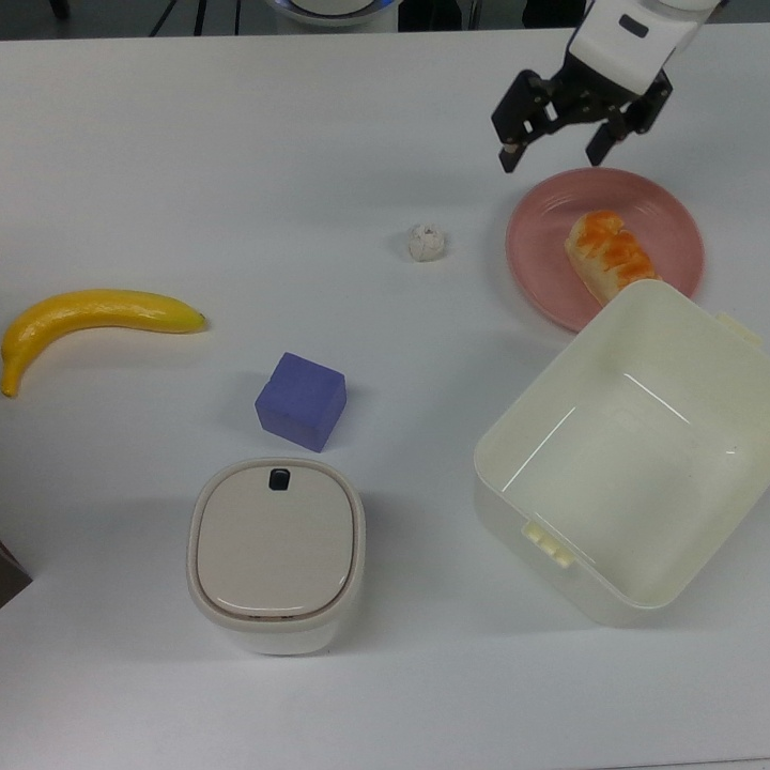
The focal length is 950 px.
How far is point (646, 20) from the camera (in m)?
0.68
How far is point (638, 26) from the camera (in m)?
0.67
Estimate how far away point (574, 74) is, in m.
0.76
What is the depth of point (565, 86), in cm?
77.3
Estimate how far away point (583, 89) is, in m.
0.78
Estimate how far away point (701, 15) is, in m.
0.69
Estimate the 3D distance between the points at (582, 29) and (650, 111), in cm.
18.6
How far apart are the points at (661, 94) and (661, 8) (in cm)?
14.8
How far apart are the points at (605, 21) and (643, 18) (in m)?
0.03
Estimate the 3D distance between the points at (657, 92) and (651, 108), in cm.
1.9
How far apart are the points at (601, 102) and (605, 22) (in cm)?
13.2
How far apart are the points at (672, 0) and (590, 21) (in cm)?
6.0
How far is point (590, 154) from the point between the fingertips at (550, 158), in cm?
4.3
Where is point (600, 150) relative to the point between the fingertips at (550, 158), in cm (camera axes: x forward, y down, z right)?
0.0, -0.8, 4.6
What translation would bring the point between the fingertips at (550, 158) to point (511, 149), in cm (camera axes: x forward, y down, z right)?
-4.4, 0.2, -4.0
